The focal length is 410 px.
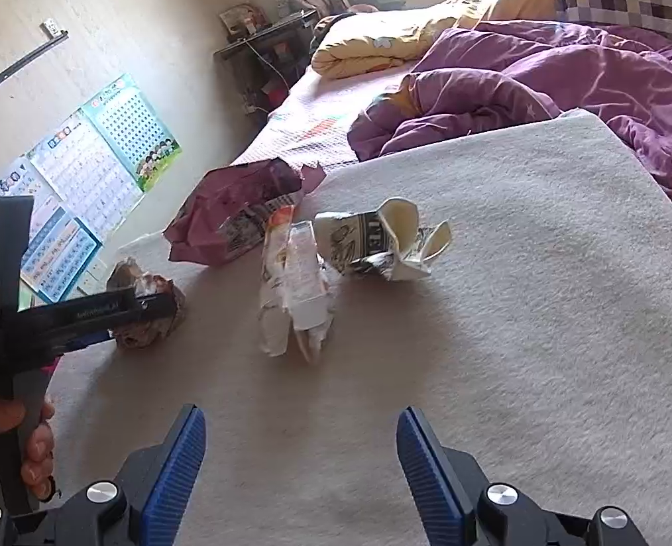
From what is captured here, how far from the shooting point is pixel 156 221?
2.007 meters

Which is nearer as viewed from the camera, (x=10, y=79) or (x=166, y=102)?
(x=10, y=79)

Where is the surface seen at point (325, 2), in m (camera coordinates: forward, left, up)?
(2.344, 0.028, 1.860)

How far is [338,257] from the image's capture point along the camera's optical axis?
0.833ft

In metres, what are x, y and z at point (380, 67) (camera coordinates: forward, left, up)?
(1.545, -0.200, 0.861)

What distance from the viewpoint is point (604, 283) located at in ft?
0.627

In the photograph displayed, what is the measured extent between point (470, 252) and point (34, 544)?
0.251 meters

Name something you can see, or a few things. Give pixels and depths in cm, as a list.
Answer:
- quilt [596,87]: 73.6 cm

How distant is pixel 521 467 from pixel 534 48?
1168mm

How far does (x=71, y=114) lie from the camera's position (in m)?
1.521

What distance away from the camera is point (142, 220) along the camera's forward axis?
6.288ft

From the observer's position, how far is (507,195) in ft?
0.873

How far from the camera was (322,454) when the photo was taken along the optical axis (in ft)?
0.614

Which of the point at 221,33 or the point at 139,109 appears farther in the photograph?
the point at 221,33

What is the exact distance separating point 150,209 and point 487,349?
2092mm

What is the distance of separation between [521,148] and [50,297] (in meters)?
1.761

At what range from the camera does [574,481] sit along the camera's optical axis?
133mm

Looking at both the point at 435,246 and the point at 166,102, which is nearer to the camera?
the point at 435,246
